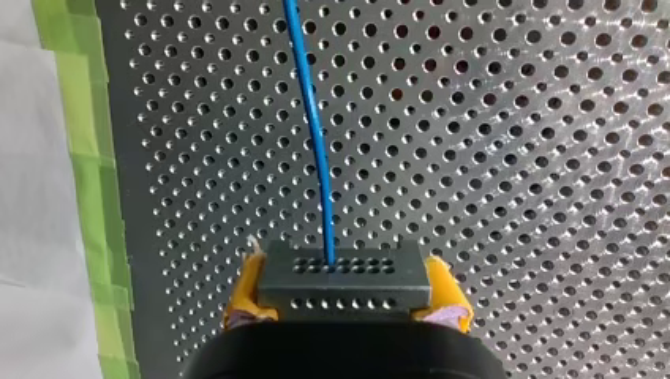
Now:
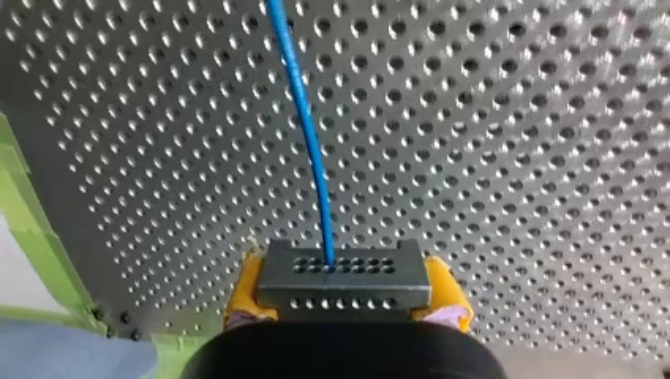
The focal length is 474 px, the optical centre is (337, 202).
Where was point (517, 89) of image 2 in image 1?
[525, 278]
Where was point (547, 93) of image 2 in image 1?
[548, 283]
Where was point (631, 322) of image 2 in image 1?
out of view
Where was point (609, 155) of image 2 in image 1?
[597, 331]
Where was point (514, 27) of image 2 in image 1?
[522, 238]
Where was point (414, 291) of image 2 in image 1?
moved
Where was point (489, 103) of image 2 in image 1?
[505, 286]
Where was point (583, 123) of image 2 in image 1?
[576, 306]
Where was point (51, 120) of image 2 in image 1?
[165, 272]
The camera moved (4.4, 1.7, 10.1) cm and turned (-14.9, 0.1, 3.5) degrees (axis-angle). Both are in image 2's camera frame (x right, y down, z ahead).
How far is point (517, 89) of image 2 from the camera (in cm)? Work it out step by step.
Same point in image 1: (525, 278)
Lens distortion: small
Corrected for the turn = (525, 278) rotated by (14.9, -0.1, -3.5) degrees = (524, 142)
Parallax in y = 142 − 89 = 53 px
Pixels from centre = 142 − 202 = -60 px
Depth = (focal length × move down − pixels from centre × move ahead) ÷ parallax = (474 × 1.7 − (-60) × 10.1) ÷ 53 = (805.8 − (-606)) ÷ 53 = 1411.8 ÷ 53 = 26.6 cm
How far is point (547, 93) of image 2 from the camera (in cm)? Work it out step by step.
Same point in image 1: (548, 283)
Lens distortion: small
Corrected for the turn = (548, 283) rotated by (14.9, -0.1, -3.5) degrees = (546, 146)
Parallax in y = 146 − 93 = 53 px
Pixels from centre = 146 − 202 = -56 px
Depth = (focal length × move down − pixels from centre × move ahead) ÷ parallax = (474 × 1.7 − (-56) × 10.1) ÷ 53 = (805.8 − (-565.6)) ÷ 53 = 1371.4 ÷ 53 = 25.9 cm
